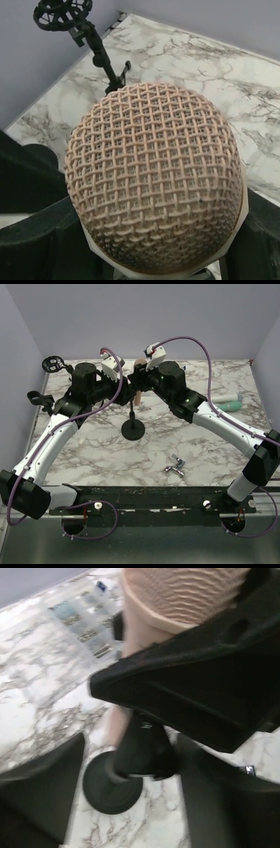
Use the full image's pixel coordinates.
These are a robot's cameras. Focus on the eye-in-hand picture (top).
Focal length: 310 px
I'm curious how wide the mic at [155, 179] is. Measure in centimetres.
4.4
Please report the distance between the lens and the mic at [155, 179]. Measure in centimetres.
7.0
